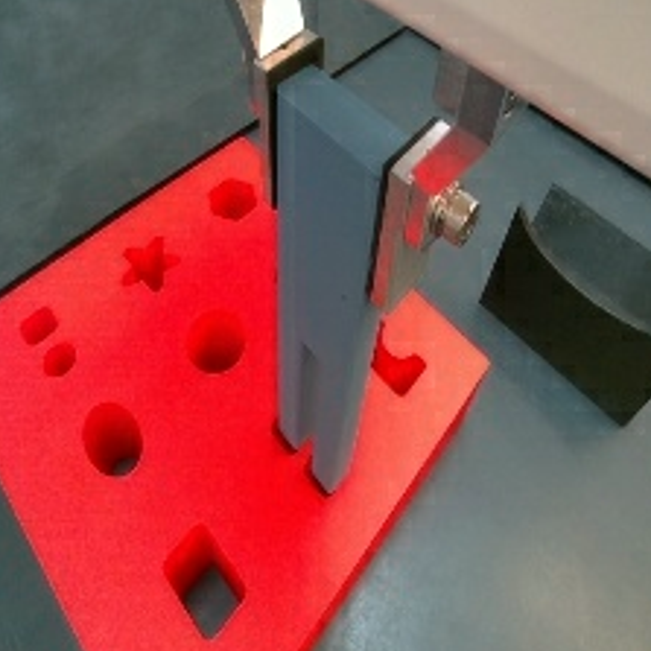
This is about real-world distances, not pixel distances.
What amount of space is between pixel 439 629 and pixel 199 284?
0.668 ft

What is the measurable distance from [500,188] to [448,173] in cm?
37.0

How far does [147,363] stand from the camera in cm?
25.5

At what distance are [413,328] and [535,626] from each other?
0.462 ft

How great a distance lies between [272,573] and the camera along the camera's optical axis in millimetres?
209

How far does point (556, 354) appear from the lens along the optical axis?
1.104ft

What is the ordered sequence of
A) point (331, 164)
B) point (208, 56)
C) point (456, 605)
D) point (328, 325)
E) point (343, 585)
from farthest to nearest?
point (208, 56), point (456, 605), point (343, 585), point (328, 325), point (331, 164)

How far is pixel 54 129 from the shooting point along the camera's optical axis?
33.9 cm

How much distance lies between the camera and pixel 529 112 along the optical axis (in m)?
0.511

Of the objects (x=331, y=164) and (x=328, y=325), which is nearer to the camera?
(x=331, y=164)

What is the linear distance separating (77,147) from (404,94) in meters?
0.331

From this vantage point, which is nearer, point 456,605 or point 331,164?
point 331,164

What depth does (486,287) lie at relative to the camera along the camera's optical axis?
35.6 centimetres

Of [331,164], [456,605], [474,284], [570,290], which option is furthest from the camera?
[474,284]

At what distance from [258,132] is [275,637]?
0.353 meters

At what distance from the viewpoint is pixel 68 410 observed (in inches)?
9.30

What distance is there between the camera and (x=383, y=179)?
11.4cm

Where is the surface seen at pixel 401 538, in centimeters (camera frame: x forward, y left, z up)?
(27.1, -4.5, -9.4)

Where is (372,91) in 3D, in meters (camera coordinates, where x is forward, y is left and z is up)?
(0.498, -0.051, 0.191)

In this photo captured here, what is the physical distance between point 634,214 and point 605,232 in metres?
0.095

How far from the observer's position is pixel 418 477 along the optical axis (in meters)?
0.255

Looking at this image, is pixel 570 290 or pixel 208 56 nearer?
pixel 570 290

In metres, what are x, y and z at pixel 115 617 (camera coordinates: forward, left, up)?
(0.193, 0.091, -0.094)
